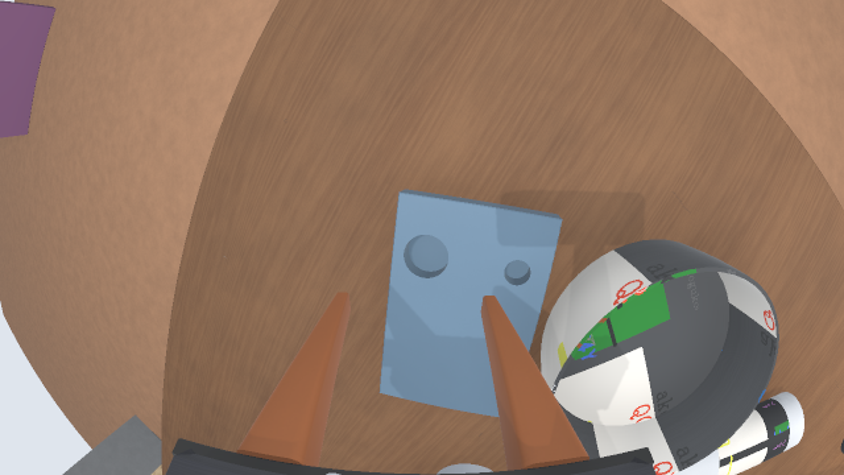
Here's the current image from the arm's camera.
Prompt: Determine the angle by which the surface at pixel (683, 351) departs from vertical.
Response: Approximately 90°

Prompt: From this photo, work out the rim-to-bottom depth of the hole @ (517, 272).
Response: Approximately 9 mm

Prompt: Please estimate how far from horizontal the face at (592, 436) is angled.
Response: Approximately 87°

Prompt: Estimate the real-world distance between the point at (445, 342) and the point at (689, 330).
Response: Approximately 135 mm

